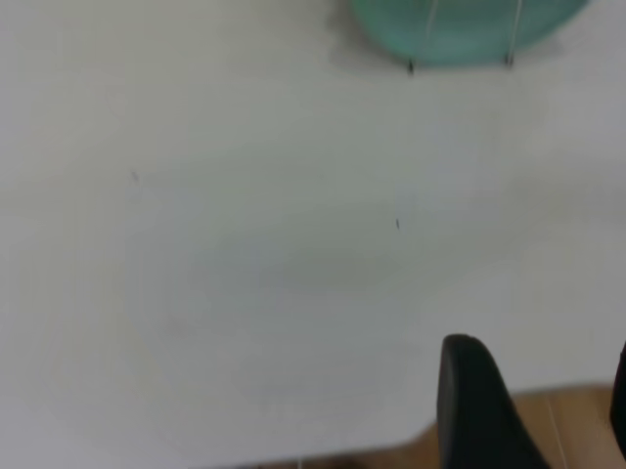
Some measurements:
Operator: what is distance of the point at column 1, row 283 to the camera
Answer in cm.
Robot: 45.7 cm
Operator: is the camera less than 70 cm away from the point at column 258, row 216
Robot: yes
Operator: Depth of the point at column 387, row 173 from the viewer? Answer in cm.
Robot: 48.2 cm
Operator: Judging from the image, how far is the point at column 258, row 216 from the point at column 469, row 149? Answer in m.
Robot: 0.179 m
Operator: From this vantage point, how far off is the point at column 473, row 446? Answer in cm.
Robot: 8.7 cm
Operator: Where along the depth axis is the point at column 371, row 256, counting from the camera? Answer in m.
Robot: 0.455 m
